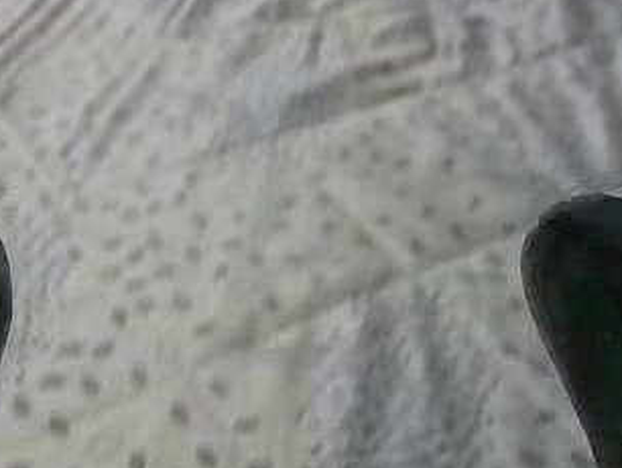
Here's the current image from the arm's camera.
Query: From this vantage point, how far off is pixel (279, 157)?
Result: I'd say 0.381 m.
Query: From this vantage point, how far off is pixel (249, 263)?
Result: I'd say 0.328 m.
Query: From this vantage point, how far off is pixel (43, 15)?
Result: I'd say 0.449 m.
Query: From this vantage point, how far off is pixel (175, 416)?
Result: I'd say 0.273 m.
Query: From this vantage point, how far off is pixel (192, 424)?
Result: I'd say 0.272 m.
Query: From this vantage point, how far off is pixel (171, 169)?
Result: I'd say 0.364 m.
